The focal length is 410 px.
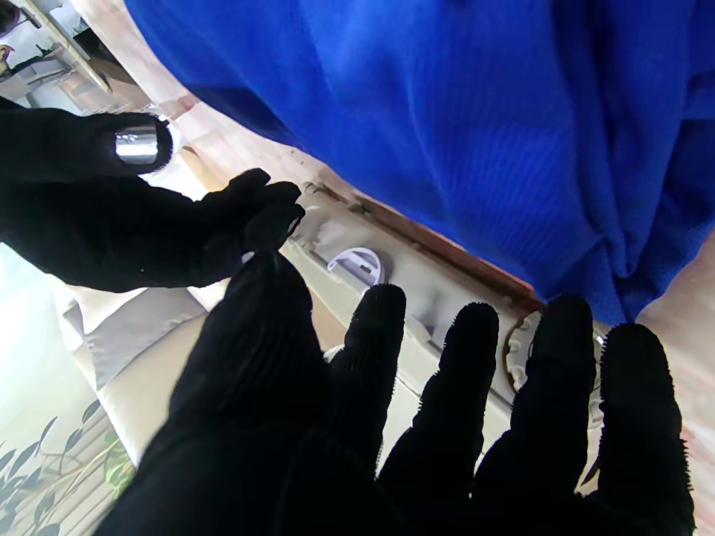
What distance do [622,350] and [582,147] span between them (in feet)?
0.183

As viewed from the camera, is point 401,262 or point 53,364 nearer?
point 401,262

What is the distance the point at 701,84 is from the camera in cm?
7.7

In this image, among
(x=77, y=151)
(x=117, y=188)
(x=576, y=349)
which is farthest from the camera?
(x=117, y=188)

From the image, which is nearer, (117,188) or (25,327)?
(117,188)

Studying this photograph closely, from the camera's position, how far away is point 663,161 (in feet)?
0.285

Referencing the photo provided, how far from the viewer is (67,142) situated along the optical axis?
155 millimetres

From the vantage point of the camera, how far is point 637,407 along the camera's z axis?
9.5cm

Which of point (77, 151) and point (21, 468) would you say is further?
point (21, 468)

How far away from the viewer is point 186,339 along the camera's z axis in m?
0.734

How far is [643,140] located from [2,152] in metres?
0.207

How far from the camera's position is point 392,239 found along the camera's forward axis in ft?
0.828

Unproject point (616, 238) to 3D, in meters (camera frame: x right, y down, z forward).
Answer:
(0.072, -0.008, 0.107)

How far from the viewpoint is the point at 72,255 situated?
0.635 ft

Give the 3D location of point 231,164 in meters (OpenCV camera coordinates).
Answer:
(-0.163, -0.134, 0.547)

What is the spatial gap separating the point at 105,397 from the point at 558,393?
2.611 ft

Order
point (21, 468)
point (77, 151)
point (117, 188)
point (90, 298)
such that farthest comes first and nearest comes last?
1. point (90, 298)
2. point (21, 468)
3. point (117, 188)
4. point (77, 151)

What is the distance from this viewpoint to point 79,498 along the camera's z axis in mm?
618

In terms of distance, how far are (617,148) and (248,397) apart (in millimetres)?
92

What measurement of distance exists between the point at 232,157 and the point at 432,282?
15.22 inches

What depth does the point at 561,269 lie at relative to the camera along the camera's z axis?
0.118m

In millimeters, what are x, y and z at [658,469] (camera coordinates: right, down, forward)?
(69, 46, 87)
